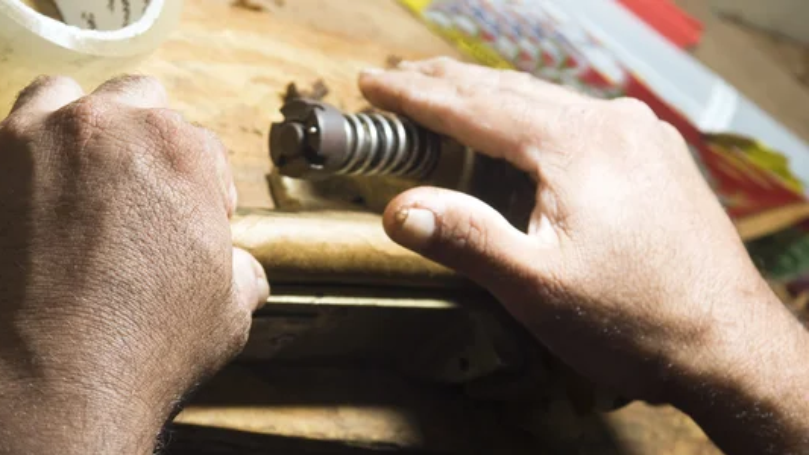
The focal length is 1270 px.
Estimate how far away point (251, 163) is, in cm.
64.8
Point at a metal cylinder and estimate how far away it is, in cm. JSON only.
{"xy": [349, 143], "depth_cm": 58.0}
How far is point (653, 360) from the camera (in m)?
0.576
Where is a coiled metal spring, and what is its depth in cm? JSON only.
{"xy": [387, 147], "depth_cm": 59.6}
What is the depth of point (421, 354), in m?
0.638
